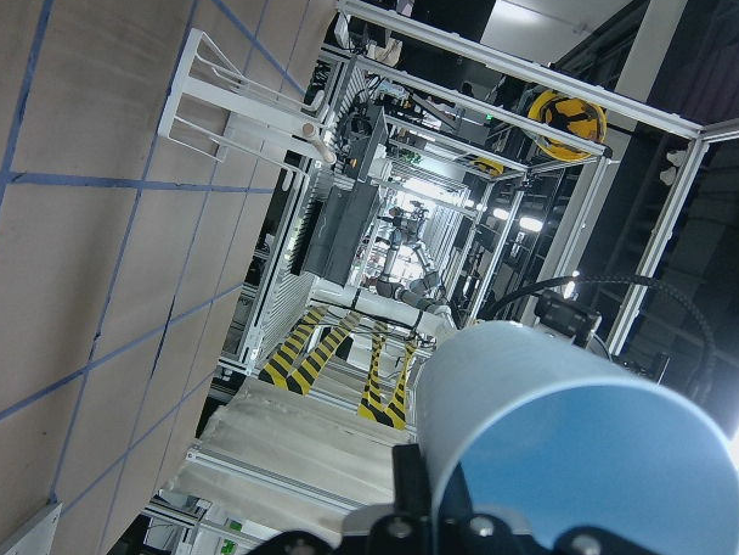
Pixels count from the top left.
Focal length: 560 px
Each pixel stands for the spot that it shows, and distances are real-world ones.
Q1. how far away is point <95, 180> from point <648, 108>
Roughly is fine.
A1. 121 cm

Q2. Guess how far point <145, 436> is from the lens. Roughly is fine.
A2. 105 cm

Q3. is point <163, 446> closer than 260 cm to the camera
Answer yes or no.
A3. yes

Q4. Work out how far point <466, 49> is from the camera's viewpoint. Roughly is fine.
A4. 133 cm

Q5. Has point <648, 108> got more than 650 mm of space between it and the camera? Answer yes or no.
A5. yes

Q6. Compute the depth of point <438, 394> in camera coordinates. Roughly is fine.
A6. 16 cm

